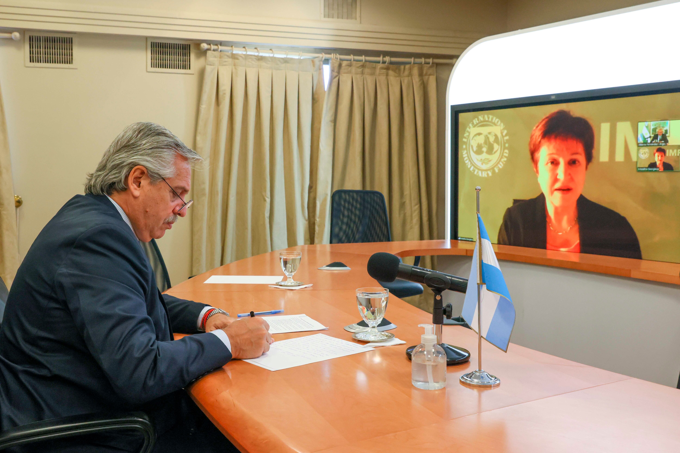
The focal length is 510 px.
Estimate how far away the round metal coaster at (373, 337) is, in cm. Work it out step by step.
Edges: (352, 336), (394, 337)
True span ≈ 10.6 cm
Apparent span = √((394 − 352)² + (337 − 336)²) = 42 px
Distance from the camera = focal length × true span / apparent span = 510 × 10.6 / 42 = 128.7 cm
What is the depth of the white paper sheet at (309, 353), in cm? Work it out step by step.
Edges: (245, 360), (373, 349)
True span ≈ 29.7 cm
Apparent span = √((373 − 245)² + (360 − 349)²) = 128 px
Distance from the camera = focal length × true span / apparent span = 510 × 29.7 / 128 = 118.3 cm
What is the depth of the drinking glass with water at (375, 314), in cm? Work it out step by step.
Edges: (373, 287), (373, 341)
True span ≈ 13.3 cm
Apparent span = 341 − 287 = 54 px
Distance from the camera = focal length × true span / apparent span = 510 × 13.3 / 54 = 125.6 cm
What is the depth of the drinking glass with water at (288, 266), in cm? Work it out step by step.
Edges: (290, 251), (290, 286)
True span ≈ 13.2 cm
Apparent span = 286 − 251 = 35 px
Distance from the camera = focal length × true span / apparent span = 510 × 13.2 / 35 = 192.3 cm
